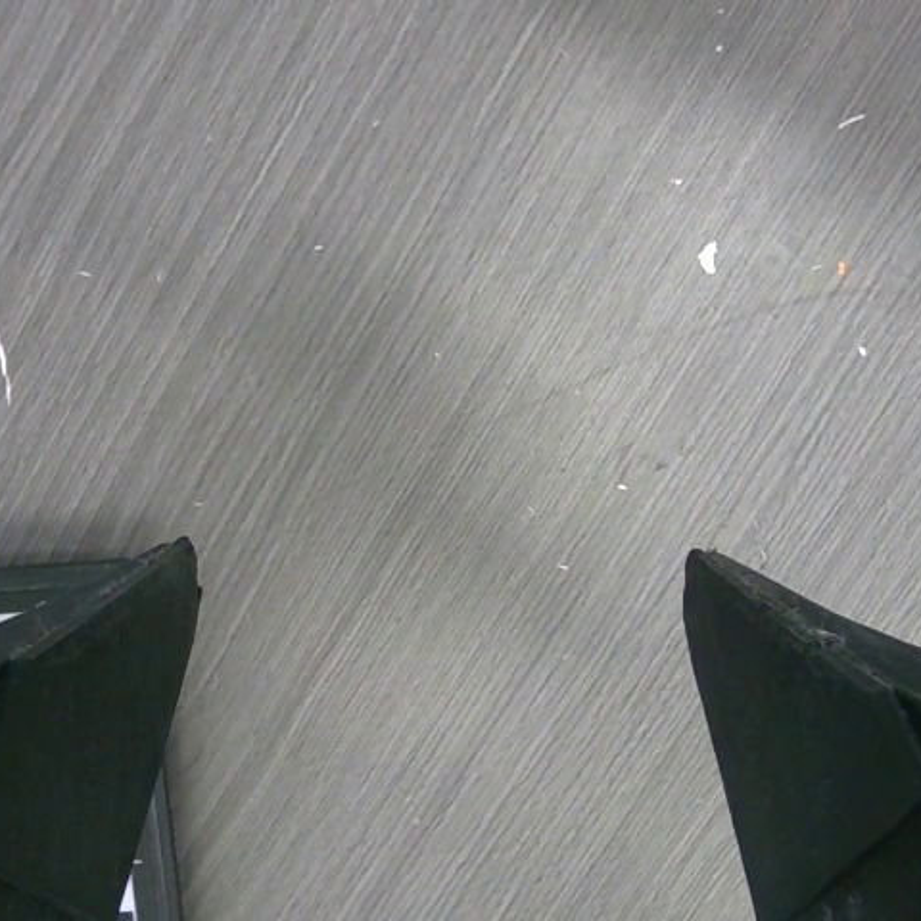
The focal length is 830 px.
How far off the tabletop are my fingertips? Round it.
I'd estimate 14 cm.
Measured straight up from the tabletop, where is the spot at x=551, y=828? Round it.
It's 0 cm up.
